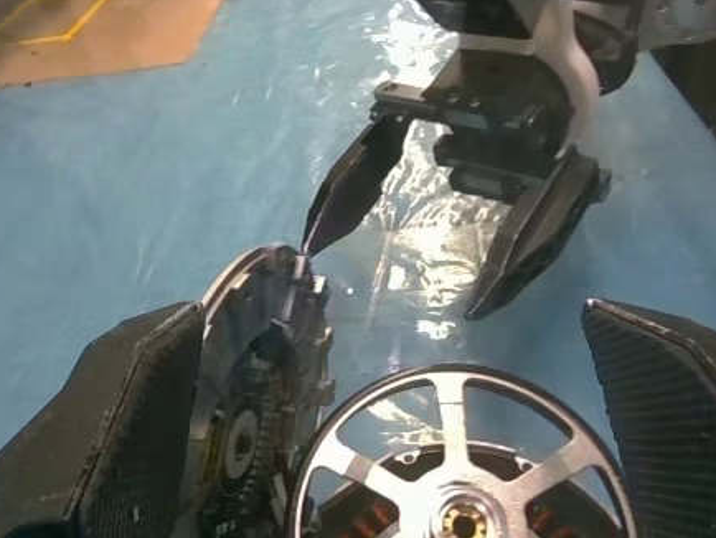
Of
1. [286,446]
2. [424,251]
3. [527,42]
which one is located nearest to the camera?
[286,446]

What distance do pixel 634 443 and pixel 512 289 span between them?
142 millimetres

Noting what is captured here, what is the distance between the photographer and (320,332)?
0.16 m

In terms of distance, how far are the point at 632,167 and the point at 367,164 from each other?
0.524 feet

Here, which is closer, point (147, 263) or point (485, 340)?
point (485, 340)

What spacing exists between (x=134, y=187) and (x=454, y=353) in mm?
246

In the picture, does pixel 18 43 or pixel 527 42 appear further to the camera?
pixel 18 43

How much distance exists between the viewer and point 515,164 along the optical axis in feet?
0.85

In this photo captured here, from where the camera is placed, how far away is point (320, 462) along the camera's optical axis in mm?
149

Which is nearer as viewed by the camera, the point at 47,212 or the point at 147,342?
the point at 147,342

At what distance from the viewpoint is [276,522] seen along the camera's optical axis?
5.65 inches

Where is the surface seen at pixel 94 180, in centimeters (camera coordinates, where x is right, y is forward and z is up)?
(-17.5, 42.3, 5.9)

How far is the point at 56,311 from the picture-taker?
0.33 meters

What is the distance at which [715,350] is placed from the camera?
0.08m

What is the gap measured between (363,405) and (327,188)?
0.439ft

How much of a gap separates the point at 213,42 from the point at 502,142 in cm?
40.8

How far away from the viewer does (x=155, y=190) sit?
0.40 m

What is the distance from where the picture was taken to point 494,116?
244 millimetres

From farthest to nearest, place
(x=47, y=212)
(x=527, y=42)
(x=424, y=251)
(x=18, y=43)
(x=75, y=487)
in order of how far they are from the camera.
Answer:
1. (x=18, y=43)
2. (x=47, y=212)
3. (x=424, y=251)
4. (x=527, y=42)
5. (x=75, y=487)

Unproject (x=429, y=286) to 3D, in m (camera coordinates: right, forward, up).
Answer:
(0.032, 0.298, -0.008)

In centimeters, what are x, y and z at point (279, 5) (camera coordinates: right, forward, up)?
(-7.6, 62.6, 25.7)

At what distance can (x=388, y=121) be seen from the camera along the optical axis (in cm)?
27.7

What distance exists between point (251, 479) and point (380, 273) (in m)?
0.18
